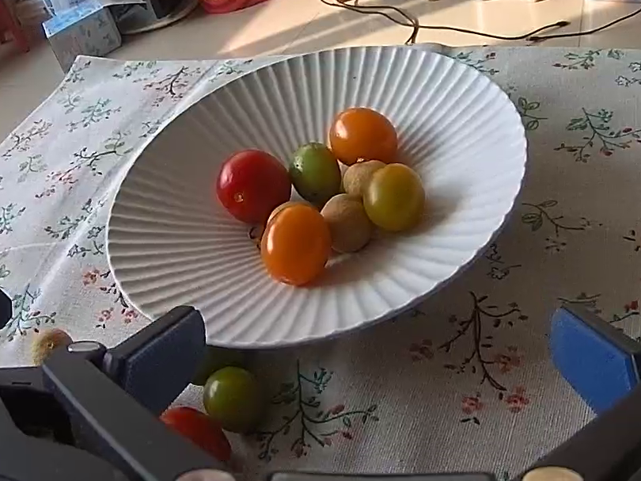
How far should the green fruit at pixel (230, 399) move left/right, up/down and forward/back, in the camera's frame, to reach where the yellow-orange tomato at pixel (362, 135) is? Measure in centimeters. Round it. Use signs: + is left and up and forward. [-5, 11, 8]
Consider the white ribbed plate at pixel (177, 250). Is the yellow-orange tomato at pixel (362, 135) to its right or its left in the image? right
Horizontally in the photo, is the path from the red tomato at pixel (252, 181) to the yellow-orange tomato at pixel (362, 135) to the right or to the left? right
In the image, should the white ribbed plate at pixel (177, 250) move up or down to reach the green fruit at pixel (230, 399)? down
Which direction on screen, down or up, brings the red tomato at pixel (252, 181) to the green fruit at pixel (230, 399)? down
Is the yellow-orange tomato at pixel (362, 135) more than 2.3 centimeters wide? Yes.
